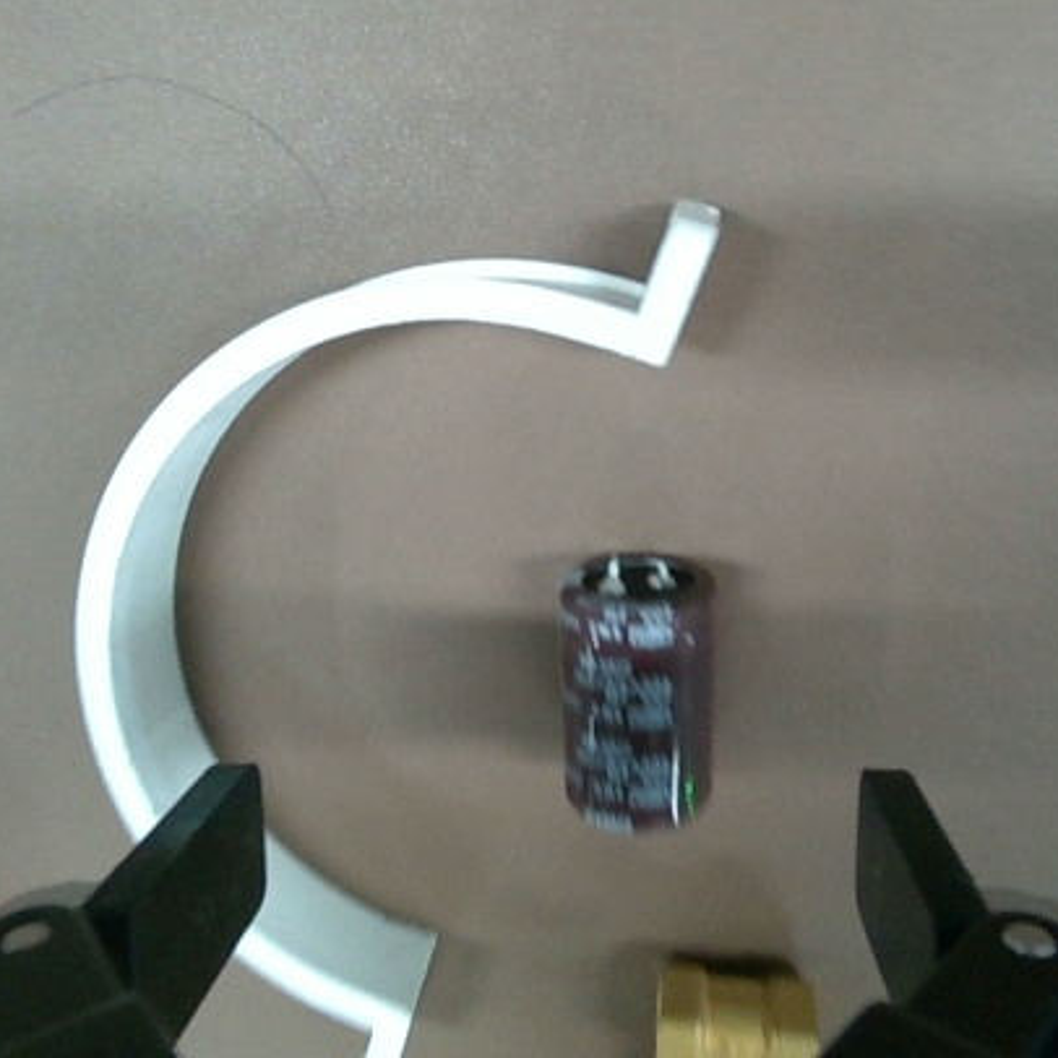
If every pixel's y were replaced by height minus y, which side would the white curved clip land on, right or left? Left
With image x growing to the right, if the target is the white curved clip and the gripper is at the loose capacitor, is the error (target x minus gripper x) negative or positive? Negative
